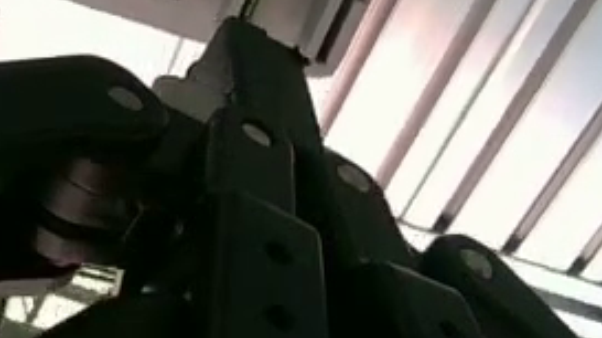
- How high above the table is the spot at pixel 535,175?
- Its height is 0.0 cm.
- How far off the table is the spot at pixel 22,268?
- Its height is 25.8 cm.
